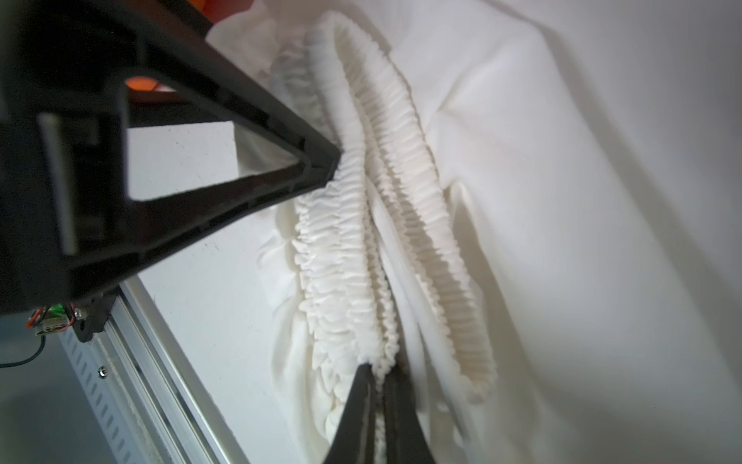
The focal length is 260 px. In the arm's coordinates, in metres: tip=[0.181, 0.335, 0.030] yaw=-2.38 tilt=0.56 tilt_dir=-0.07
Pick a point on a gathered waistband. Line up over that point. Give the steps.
Gathered waistband: at (342, 241)
Going straight down, the gripper lands at: (373, 379)
Gap right in the image ≈ -0.015 m
Gap up in the image ≈ 0.046 m
Image right, in the arm's axes = (cos(yaw), sin(yaw)) = (cos(-2.38), sin(-2.38)) = (-0.724, -0.690)
Image up, in the arm's axes = (-sin(yaw), cos(yaw)) = (0.690, -0.724)
Move = gap right * image right + gap up * image up = -0.015 * (-0.724, -0.690) + 0.046 * (0.690, -0.724) = (0.043, -0.023) m
Target = tip + move = (0.181, 0.335) + (0.043, -0.023) = (0.224, 0.312) m
Length of the move = sqrt(0.043^2 + (-0.023)^2) = 0.049 m
Lined up before the move (within 0.02 m)? 0.049 >= 0.02, so no
